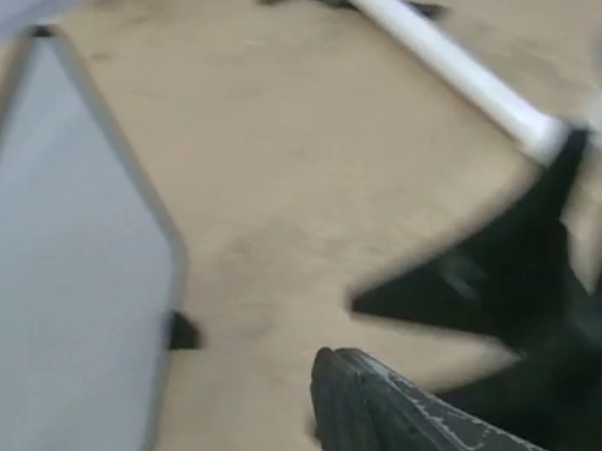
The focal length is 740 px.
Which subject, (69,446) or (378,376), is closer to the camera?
(378,376)

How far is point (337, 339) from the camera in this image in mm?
494

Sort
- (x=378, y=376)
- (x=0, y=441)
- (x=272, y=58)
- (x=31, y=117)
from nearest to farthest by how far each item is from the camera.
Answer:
(x=378, y=376) < (x=0, y=441) < (x=31, y=117) < (x=272, y=58)

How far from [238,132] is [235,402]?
0.224m

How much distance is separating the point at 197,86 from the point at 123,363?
28.9 centimetres

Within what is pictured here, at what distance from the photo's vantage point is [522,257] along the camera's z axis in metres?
0.325

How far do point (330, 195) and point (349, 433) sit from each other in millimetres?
435

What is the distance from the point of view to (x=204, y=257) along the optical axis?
0.515 metres

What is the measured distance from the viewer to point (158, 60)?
620mm

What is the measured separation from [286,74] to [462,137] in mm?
150

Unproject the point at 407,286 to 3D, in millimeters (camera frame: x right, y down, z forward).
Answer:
(46, 27, 343)

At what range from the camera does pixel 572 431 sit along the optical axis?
23.6 cm

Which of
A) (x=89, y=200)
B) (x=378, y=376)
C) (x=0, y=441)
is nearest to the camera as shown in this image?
(x=378, y=376)

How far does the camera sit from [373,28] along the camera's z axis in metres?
0.669

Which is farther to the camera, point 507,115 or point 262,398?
point 507,115

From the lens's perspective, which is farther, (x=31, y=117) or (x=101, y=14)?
(x=101, y=14)

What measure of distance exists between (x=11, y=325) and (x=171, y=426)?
18.3cm

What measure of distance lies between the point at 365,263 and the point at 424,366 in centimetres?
8.2

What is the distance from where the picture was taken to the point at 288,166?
1.873ft

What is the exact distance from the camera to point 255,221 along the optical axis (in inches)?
21.18

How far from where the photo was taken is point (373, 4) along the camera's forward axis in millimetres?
649

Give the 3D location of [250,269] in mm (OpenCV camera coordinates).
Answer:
(-37, 30, 514)

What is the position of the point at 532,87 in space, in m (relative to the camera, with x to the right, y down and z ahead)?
(0.185, -0.112, 0.648)
